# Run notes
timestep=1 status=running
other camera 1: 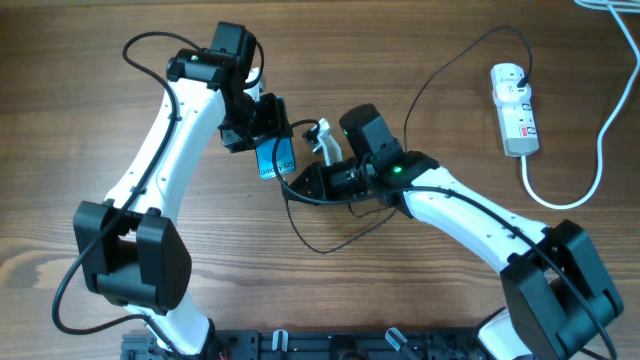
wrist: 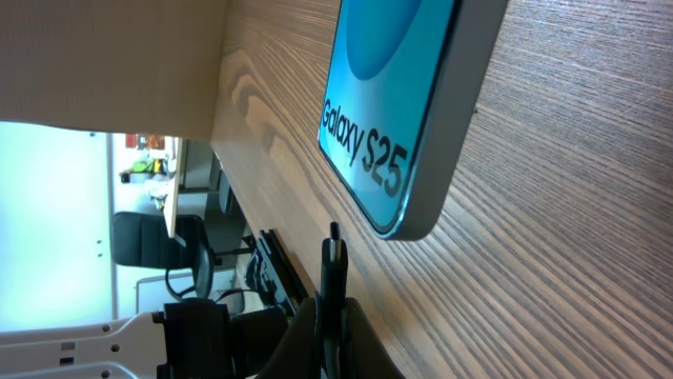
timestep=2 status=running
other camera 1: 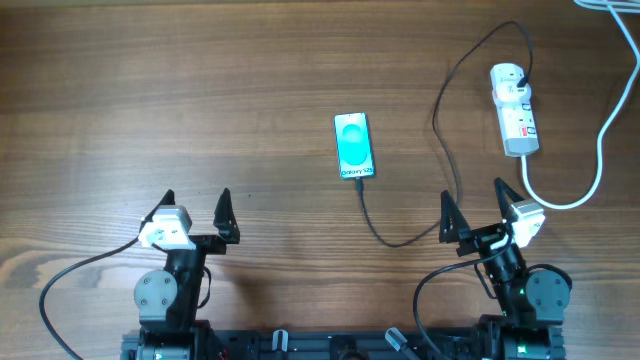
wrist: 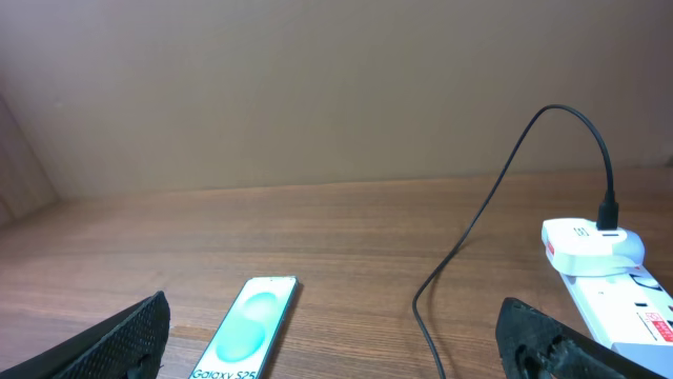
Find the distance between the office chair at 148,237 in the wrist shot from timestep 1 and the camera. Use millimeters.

2334 mm from the camera.

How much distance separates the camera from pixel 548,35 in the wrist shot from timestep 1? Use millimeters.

Around 174 mm.

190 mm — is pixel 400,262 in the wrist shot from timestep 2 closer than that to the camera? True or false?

false

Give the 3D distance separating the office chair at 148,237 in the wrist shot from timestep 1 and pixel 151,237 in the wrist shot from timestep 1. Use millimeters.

Around 27 mm, point to point.

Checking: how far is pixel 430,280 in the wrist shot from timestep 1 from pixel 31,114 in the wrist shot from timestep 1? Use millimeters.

Roughly 761 mm.

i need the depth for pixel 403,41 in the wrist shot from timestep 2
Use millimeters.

530 mm.

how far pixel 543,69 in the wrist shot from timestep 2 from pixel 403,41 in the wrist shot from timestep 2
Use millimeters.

Around 208 mm, point to point.

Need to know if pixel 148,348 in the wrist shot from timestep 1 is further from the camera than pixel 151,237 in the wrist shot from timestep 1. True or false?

false

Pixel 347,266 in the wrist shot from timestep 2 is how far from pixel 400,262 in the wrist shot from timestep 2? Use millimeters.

It comes to 64 mm.

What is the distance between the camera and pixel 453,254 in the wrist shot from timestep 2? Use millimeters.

The camera is 408 mm from pixel 453,254 in the wrist shot from timestep 2.

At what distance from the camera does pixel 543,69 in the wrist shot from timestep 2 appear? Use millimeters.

I'd estimate 498 mm.

